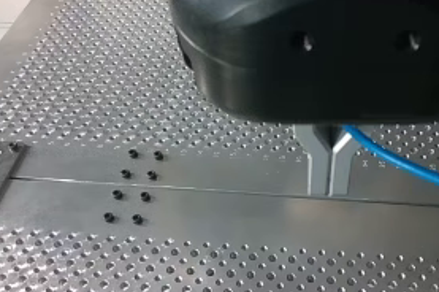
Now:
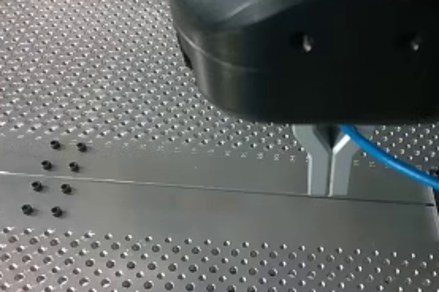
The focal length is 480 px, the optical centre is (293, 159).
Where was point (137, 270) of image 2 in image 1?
[216, 277]
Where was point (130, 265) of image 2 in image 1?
[210, 272]
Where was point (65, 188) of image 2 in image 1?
[144, 196]
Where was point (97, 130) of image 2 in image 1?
[172, 139]
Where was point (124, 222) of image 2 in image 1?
[201, 230]
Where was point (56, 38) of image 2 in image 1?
[129, 50]
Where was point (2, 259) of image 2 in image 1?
[87, 266]
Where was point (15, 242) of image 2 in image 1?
[98, 249]
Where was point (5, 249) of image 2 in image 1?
[90, 257]
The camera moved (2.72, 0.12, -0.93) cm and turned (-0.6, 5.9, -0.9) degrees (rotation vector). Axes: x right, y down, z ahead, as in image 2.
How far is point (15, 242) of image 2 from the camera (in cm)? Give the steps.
In image 1: (98, 249)
Lens distortion: small
With the camera's turn undone = (98, 249) rotated by (0.6, -5.9, 0.9) degrees = (37, 245)
Parallax in x = 37 - 15 = 22 px
Pixels from centre = 37 - 293 = -256 px
Depth = (focal length * move right - pixels from centre * move ahead) / parallax = (480 * 2.72 - (-256) * (-0.93)) / 22 = (1305.6 - 238.08) / 22 = 1067.52 / 22 = 48.5 cm
